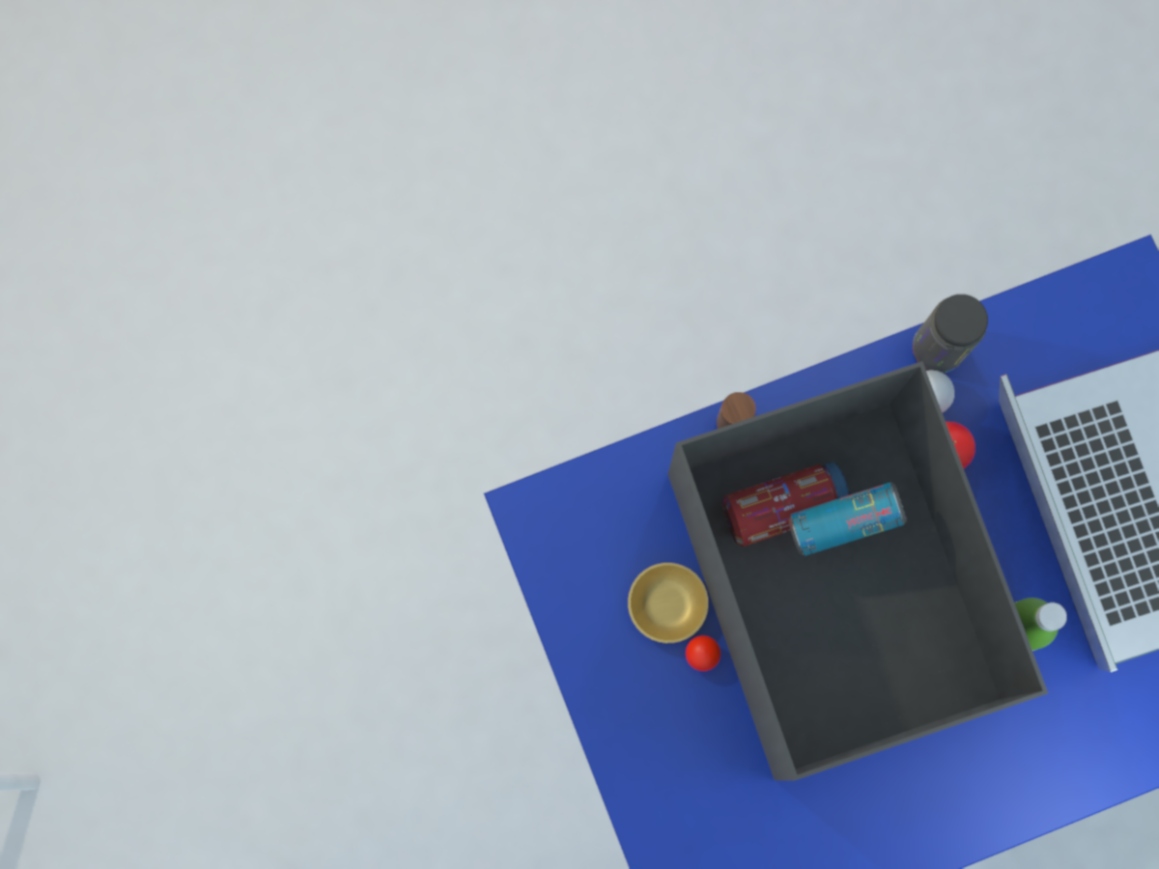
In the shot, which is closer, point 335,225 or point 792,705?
point 792,705

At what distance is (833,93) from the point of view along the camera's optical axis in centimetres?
332.0

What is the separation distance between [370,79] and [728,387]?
85.9 cm

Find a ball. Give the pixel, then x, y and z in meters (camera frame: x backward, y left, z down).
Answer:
(703,653), at (-2.226, -0.151, 0.265)

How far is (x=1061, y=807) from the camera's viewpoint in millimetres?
2233

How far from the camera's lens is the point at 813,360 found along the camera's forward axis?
3.229m

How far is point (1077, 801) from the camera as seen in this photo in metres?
2.234

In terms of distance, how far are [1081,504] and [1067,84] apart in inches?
50.67

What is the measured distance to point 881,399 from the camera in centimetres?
225.9

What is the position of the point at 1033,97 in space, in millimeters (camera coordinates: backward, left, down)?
(-3318, -822, -611)

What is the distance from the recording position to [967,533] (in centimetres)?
214.6

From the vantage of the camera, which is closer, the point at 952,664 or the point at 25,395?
the point at 952,664

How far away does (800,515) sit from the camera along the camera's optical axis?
2.204 meters

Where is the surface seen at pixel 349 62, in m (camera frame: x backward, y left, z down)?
(-3.335, 0.419, -0.677)

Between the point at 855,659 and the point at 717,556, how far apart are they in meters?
0.302

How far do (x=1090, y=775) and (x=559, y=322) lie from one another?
4.429ft

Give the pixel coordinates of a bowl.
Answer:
[667, 602]

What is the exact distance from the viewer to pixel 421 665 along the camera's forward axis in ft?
10.279

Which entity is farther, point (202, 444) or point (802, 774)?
point (202, 444)
